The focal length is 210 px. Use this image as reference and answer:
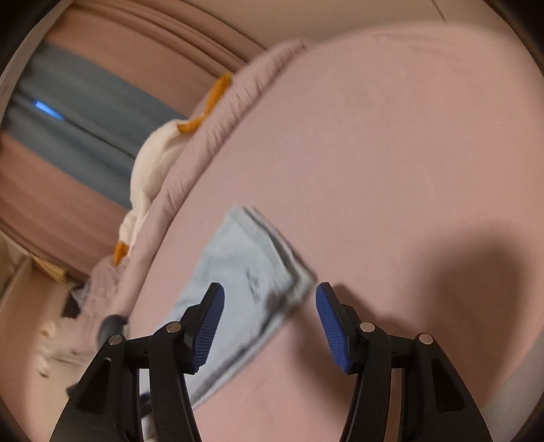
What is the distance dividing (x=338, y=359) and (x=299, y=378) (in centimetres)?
5.3

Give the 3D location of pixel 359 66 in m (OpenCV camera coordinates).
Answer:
(0.116, -0.219, 0.193)

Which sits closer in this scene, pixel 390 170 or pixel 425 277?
pixel 425 277

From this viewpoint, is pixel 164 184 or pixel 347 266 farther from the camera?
pixel 164 184

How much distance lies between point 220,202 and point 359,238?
0.849 ft

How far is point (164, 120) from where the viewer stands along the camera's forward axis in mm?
1043

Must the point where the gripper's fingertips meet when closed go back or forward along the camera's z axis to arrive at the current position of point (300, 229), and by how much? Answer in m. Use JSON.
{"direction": "forward", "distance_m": 0.034}

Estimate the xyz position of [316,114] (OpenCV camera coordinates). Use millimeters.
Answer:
(55, -142, 220)

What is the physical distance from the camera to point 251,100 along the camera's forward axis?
0.463 m

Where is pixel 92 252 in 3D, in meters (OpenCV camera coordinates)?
(-1.383, 0.161, 1.174)

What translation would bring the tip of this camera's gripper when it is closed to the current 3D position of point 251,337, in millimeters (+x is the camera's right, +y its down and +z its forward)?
(-16, 44, 16)

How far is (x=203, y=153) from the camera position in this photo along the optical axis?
0.498 metres

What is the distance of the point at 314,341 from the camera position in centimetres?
10.9

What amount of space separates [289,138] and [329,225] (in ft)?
0.505

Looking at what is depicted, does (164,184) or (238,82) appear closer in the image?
(238,82)

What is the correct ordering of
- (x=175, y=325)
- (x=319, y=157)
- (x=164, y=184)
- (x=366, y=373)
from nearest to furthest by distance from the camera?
(x=366, y=373)
(x=175, y=325)
(x=319, y=157)
(x=164, y=184)

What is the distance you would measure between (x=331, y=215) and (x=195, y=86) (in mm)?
1350

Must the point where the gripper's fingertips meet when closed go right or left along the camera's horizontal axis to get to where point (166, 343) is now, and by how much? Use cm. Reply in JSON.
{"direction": "left", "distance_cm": 3.9}

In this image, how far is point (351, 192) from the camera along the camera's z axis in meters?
0.138

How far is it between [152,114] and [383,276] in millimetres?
1411

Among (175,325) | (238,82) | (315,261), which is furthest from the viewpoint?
(238,82)

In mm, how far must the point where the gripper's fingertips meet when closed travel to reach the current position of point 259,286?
40

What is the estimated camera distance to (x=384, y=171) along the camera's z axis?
12.2cm

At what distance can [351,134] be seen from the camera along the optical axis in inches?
6.37

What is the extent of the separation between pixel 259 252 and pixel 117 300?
767 millimetres

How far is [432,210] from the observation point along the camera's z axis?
0.287ft

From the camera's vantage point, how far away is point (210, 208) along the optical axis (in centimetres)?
35.5
